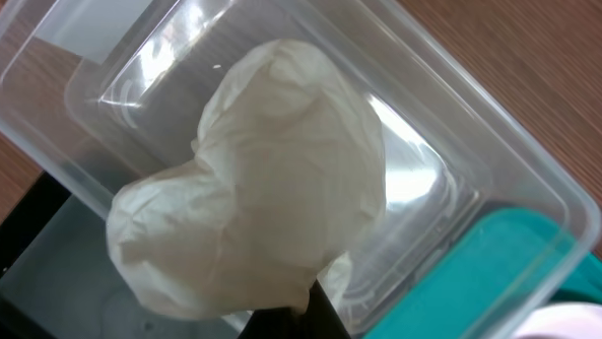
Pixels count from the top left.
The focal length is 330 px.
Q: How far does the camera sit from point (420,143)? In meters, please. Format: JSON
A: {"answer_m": 0.275}
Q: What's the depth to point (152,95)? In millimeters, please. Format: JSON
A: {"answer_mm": 266}
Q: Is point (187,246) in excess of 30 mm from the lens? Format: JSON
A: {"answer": true}
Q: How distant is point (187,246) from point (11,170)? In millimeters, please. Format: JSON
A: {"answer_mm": 290}
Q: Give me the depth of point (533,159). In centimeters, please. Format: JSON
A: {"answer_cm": 28.0}
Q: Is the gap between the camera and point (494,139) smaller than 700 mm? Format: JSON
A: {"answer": true}
